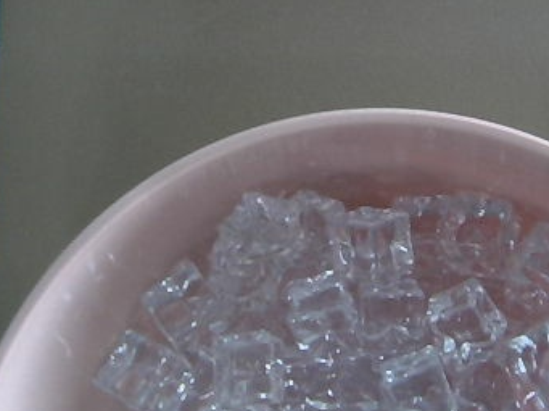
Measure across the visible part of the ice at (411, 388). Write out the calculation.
Real size ~ 2.0 cm
Edges: (383, 398), (445, 377)
Size in pixels = sqrt((445 - 383)**2 + (398 - 377)**2) = 65 px
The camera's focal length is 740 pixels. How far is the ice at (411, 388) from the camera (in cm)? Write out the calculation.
Depth = focal length * real size / size in pixels = 740 * 2.0 / 65 = 22.8 cm
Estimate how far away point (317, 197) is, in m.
0.225
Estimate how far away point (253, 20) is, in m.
0.285
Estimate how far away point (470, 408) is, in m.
0.215
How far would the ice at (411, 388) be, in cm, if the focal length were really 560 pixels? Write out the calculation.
Depth = focal length * real size / size in pixels = 560 * 2.0 / 65 = 17.2 cm
